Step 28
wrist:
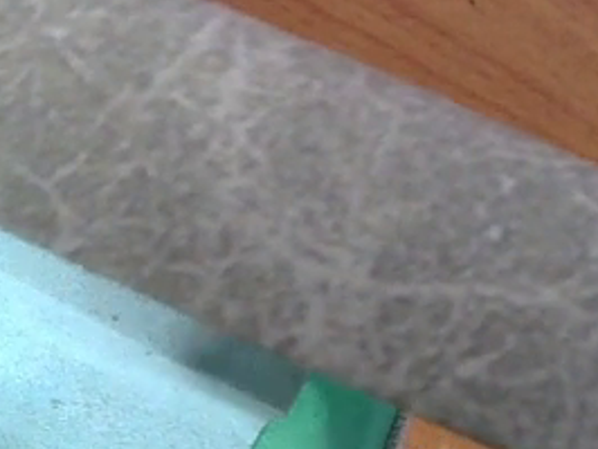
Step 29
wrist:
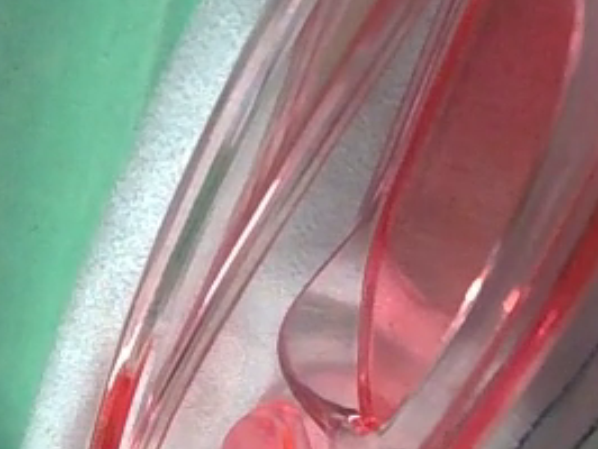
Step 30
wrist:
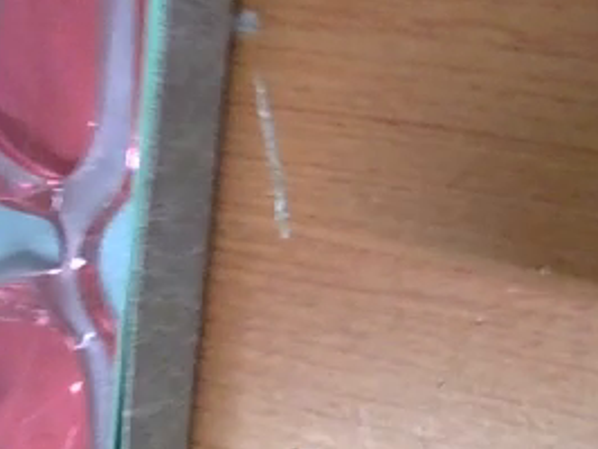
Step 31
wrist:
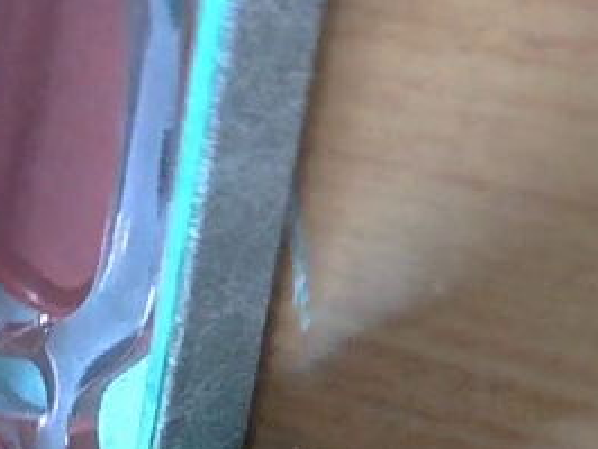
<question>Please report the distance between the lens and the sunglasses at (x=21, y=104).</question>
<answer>The camera is separated from the sunglasses at (x=21, y=104) by 9.1 centimeters.</answer>
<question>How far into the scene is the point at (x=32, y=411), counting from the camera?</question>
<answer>Measured from the camera, the point at (x=32, y=411) is 9.9 centimeters away.</answer>
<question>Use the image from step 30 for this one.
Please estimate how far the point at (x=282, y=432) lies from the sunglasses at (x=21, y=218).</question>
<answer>The segment joining the point at (x=282, y=432) and the sunglasses at (x=21, y=218) has a length of 5.3 centimeters.</answer>
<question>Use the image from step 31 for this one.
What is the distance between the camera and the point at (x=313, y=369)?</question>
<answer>The point at (x=313, y=369) has a depth from the camera of 9.3 centimeters.</answer>
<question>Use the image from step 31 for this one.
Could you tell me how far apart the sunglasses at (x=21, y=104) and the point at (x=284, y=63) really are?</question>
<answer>The point at (x=284, y=63) lies at a distance from the sunglasses at (x=21, y=104) of about 3.1 centimeters.</answer>
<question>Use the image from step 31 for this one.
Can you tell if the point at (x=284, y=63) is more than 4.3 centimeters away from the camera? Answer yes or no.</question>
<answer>Yes.</answer>
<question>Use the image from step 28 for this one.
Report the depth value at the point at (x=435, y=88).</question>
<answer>The point at (x=435, y=88) sits 12.6 centimeters from the camera.</answer>
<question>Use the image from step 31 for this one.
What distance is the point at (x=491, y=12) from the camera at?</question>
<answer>The picture puts the point at (x=491, y=12) at a depth of 7.4 centimeters.</answer>
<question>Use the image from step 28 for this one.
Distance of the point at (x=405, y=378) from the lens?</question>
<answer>The point at (x=405, y=378) sits 10.9 centimeters from the camera.</answer>
